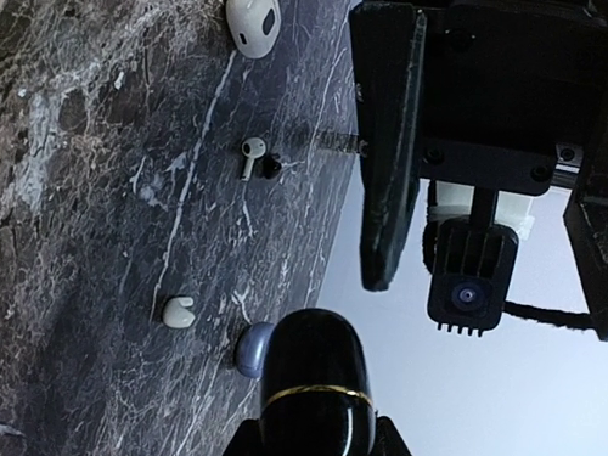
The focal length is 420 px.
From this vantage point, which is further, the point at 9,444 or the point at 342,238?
the point at 342,238

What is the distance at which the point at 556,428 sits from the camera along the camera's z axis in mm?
555

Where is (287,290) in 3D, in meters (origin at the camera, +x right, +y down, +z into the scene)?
(-0.019, 0.073, 0.490)

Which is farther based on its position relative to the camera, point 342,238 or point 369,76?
point 342,238

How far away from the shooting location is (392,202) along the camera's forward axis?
8.2 centimetres

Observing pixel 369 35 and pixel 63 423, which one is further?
pixel 63 423

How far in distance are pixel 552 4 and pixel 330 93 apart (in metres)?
0.453

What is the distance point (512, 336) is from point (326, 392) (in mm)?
706

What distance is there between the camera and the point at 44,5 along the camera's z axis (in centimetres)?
10.7

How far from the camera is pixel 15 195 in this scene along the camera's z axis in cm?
11.6

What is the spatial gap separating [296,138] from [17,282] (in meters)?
0.333

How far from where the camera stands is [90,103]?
0.143 metres

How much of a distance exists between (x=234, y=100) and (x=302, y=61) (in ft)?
0.510

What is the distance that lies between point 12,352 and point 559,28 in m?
0.206

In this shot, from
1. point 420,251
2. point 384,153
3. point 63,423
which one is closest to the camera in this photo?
point 384,153

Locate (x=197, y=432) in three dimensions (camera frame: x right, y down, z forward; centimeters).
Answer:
(-8.4, 15.9, 29.2)

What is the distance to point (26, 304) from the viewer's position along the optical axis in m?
0.126

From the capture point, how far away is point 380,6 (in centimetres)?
10.4

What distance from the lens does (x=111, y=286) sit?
6.91 inches

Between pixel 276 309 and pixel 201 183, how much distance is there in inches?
9.74

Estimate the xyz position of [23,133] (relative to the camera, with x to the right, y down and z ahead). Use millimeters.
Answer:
(-93, -31, 114)

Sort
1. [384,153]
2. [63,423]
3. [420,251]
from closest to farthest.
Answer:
[384,153] → [63,423] → [420,251]

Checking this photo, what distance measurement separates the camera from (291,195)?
438 mm
